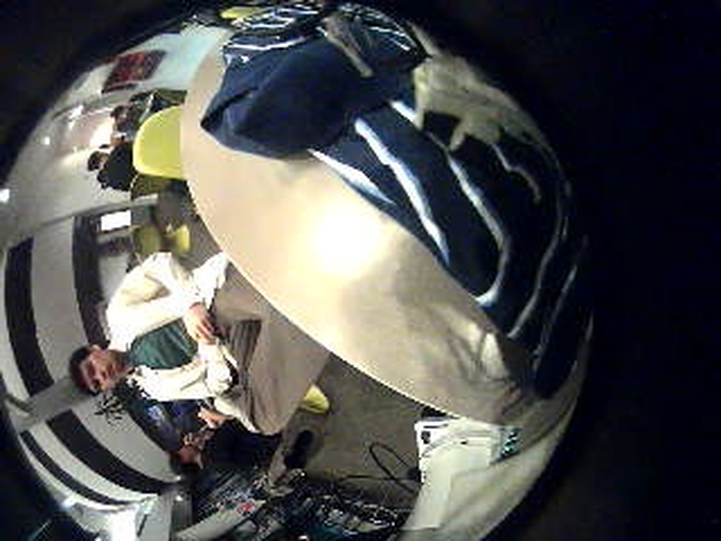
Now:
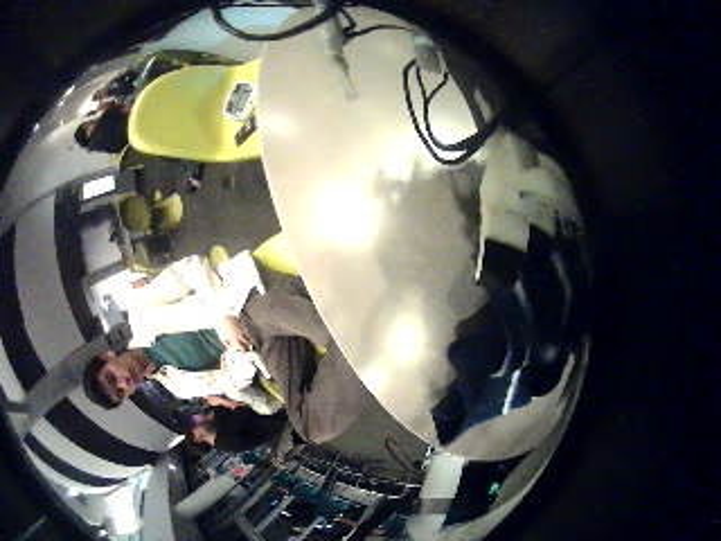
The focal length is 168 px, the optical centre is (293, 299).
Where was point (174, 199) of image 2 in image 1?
[183, 229]
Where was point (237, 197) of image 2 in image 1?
hidden
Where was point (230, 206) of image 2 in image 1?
hidden
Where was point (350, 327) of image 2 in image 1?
[207, 198]
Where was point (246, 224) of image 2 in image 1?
hidden
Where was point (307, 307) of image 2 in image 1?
hidden
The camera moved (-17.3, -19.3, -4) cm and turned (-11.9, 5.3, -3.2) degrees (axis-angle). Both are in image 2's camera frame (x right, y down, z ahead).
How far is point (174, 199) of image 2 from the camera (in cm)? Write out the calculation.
Match in image 1: (183, 229)
Lens distortion: too large to triangulate
Estimated depth ≈ 176.9 cm
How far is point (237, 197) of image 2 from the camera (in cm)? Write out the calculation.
Match in image 1: hidden, so can't triangulate
Estimated depth ≈ 121.7 cm
